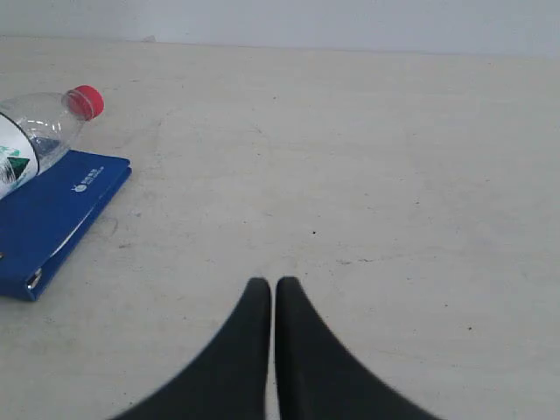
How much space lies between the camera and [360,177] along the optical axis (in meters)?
0.412

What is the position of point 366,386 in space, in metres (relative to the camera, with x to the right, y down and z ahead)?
(0.014, 0.030, 0.068)

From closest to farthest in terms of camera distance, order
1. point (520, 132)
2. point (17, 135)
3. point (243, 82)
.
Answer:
point (17, 135)
point (520, 132)
point (243, 82)

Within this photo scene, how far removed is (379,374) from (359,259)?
3.58 inches

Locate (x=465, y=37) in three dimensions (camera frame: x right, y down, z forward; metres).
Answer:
(0.258, -0.215, 0.602)

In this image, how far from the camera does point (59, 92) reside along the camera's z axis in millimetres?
527

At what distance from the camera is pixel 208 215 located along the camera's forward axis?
0.370m

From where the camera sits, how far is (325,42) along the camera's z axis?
0.622 meters

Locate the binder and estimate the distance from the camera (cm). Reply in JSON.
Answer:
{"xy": [52, 211], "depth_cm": 34.3}

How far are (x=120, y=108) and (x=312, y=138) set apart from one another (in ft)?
0.740

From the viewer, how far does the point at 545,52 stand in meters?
0.609

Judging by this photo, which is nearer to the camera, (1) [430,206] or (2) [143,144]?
(1) [430,206]

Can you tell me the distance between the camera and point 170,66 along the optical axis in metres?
0.584

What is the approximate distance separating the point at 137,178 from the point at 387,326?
25.7 cm

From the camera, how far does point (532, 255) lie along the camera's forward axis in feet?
1.114

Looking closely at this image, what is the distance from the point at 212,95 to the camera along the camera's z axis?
0.528m

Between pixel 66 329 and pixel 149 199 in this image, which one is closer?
pixel 66 329

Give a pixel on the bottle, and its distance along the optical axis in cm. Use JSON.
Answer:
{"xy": [41, 130], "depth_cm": 35.8}

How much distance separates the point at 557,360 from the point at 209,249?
9.76 inches
